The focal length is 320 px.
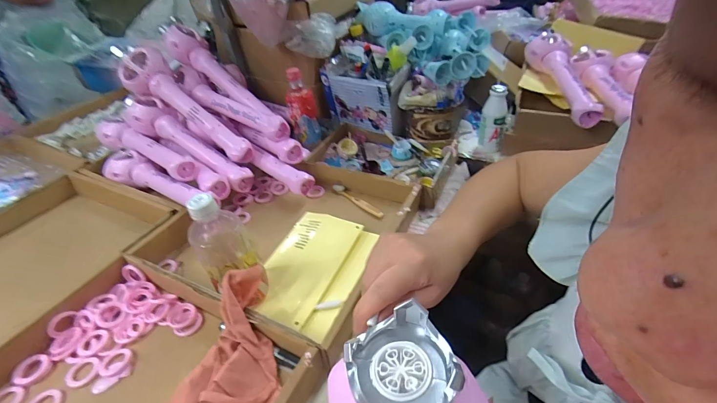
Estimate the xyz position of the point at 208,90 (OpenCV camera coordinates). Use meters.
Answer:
(-0.332, -0.247, 0.719)

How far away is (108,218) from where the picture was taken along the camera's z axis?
26.21 inches

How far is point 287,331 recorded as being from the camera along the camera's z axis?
39.1cm

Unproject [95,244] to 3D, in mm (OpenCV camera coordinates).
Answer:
(-496, 81, 614)

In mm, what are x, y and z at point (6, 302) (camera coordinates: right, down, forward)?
(-554, 159, 511)

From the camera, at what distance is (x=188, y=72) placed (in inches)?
30.11

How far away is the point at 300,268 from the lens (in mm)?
523

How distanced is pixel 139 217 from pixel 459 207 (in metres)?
0.62

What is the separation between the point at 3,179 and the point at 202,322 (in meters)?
0.70

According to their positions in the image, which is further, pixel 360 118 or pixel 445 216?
pixel 360 118

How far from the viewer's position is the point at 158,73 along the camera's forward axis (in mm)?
678

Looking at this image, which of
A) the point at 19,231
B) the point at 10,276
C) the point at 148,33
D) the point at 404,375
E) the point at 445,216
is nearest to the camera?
the point at 404,375

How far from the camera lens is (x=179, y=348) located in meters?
0.43

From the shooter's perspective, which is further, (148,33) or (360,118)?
(148,33)

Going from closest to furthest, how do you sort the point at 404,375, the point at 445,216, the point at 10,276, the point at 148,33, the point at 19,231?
1. the point at 404,375
2. the point at 445,216
3. the point at 10,276
4. the point at 19,231
5. the point at 148,33

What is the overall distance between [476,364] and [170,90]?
1183mm

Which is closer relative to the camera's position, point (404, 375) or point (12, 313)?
point (404, 375)

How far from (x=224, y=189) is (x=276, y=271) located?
0.649ft

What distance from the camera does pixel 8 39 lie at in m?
1.41

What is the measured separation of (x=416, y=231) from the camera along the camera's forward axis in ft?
1.91

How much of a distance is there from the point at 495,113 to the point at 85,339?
807 millimetres

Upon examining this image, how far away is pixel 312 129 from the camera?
732 mm

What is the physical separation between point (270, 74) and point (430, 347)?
77.4cm
